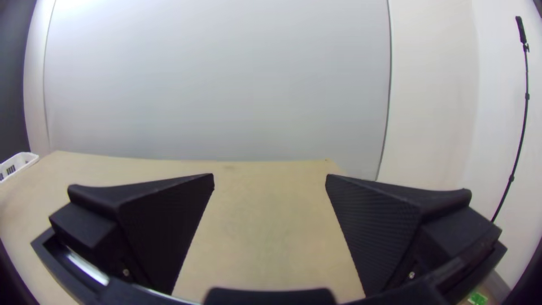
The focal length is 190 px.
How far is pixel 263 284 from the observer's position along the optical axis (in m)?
0.180

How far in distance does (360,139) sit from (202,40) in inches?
27.35

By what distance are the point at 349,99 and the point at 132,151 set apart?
0.884 meters

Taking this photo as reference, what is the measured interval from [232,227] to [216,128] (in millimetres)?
423

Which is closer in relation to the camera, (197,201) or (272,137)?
(197,201)

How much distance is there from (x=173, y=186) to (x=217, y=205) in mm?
311

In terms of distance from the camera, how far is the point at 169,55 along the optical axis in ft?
1.909

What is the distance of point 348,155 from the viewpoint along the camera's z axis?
0.728 metres

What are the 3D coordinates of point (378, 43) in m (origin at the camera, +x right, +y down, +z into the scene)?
(0.428, -0.345, 0.634)

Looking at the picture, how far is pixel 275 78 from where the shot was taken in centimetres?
63.6

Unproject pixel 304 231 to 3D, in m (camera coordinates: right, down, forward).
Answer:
(0.053, 0.165, 0.279)

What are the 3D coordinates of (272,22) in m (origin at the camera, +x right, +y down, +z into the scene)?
(0.006, -0.365, 0.590)

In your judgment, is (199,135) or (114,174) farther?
(199,135)

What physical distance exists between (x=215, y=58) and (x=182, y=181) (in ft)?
1.989

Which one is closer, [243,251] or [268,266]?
[268,266]

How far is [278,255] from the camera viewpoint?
232mm

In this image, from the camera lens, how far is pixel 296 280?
0.186m

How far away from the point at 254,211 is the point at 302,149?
0.404 m

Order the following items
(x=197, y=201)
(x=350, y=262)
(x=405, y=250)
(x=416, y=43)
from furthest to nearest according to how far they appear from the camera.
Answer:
1. (x=416, y=43)
2. (x=350, y=262)
3. (x=197, y=201)
4. (x=405, y=250)

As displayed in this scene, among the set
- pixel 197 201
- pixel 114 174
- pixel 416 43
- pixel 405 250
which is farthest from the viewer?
pixel 416 43

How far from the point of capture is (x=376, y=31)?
0.622m

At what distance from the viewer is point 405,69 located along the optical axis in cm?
63.5

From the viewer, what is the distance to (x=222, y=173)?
47.7 centimetres
